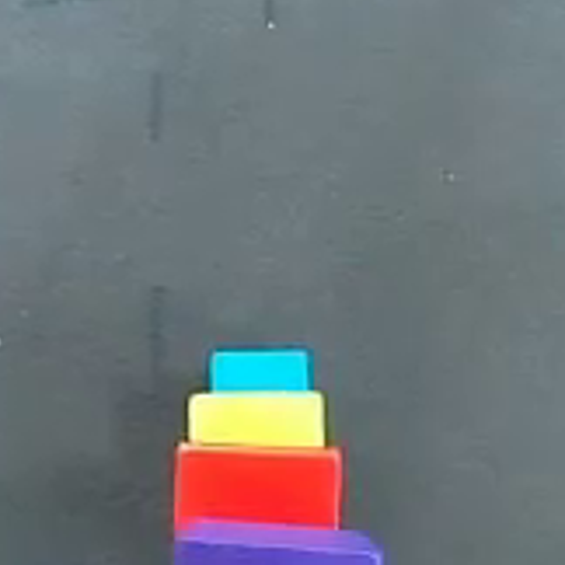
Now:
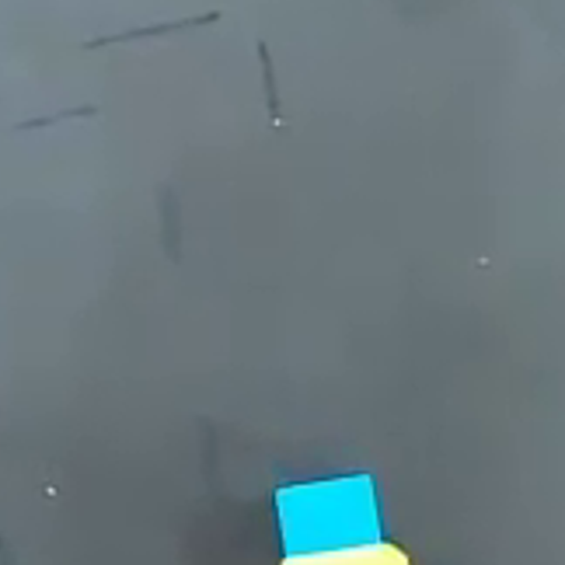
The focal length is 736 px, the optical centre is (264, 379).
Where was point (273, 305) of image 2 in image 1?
[240, 193]
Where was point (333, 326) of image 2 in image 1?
[295, 221]
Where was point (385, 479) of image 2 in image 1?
[322, 362]
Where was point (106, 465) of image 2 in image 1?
[53, 326]
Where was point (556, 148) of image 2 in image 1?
[540, 92]
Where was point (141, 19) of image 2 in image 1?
out of view
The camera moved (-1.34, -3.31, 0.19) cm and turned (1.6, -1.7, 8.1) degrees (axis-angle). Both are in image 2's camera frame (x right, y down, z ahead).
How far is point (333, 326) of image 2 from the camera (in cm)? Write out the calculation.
Same point in image 1: (295, 221)
Lens distortion: small
Corrected for the turn = (295, 221) rotated by (-1.6, 1.7, -8.1) degrees = (296, 238)
Parallax in y = 238 - 326 = -88 px
Pixels from centre = 238 - 379 = -141 px
Depth = (focal length * move down - pixels from centre * move ahead) / parallax = (736 * (-3.31) - (-141) * 0.19) / (-88) = (-2436.16 - (-26.79)) / (-88) = -2409.37 / (-88) = 27.4 cm
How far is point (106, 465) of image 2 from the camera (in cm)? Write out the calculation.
Same point in image 1: (53, 326)
Lens distortion: too large to triangulate
Depth ≈ 26.1 cm
